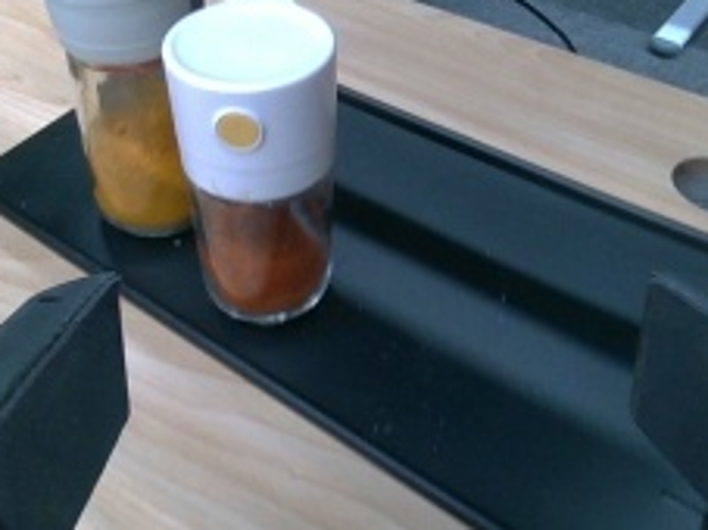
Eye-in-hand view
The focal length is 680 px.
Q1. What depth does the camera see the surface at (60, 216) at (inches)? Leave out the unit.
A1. 13.7

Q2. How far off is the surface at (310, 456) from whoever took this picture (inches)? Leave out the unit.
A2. 11.2

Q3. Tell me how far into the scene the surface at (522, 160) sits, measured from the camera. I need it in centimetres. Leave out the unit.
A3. 38.5

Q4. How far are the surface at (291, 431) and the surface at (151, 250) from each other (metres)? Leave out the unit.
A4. 0.118

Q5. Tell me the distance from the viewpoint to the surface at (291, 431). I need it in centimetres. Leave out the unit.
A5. 29.1

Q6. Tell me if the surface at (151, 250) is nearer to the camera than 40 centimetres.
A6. Yes.

